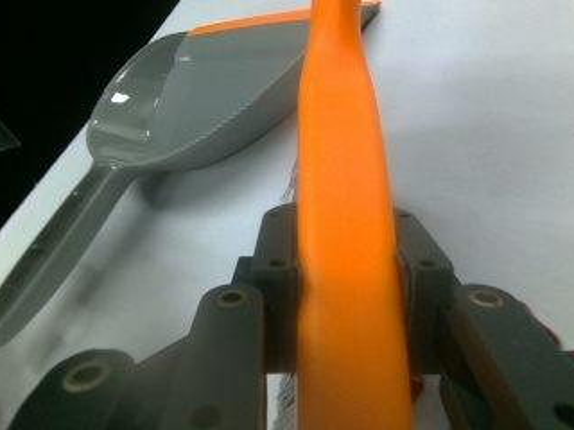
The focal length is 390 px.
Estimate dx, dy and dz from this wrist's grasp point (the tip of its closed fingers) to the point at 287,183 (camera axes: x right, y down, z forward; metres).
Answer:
(-0.013, -0.021, 0.072)

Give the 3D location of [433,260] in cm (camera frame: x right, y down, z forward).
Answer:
(2.8, 0.9, 7.4)

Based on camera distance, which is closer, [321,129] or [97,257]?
[321,129]

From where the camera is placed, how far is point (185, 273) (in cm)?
19.2

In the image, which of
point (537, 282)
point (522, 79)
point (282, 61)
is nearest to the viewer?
point (537, 282)

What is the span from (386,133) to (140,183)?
0.164 metres

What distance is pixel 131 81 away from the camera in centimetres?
29.6

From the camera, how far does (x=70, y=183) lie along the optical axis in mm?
317

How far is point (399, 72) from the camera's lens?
0.182m

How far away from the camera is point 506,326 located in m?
0.059

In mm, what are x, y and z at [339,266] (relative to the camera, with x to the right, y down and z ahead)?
(10, 9, 71)

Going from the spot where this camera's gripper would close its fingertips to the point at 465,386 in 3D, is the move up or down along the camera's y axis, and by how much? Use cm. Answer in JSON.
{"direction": "down", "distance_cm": 2.2}

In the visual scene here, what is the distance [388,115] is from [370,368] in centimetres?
13.0

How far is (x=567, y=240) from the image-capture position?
4.36 inches

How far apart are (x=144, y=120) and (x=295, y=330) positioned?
0.246 m

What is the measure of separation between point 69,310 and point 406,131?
20.9 cm

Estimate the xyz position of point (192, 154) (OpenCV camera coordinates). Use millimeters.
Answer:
(-46, -30, 195)

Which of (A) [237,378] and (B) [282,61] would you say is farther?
(B) [282,61]

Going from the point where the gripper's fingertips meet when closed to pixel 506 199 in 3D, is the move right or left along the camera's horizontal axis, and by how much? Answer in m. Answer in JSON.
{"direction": "right", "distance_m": 0.060}

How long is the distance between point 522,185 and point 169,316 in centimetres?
15.6

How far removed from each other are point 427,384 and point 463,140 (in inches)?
3.52

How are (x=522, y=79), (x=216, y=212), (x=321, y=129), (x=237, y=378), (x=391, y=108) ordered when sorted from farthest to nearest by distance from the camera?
(x=216, y=212)
(x=391, y=108)
(x=522, y=79)
(x=321, y=129)
(x=237, y=378)

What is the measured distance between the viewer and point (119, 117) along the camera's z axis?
0.272 metres

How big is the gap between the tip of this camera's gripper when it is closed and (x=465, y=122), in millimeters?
80

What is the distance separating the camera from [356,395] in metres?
0.067

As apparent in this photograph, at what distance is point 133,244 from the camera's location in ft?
0.745

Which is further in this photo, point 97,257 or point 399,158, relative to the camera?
point 97,257
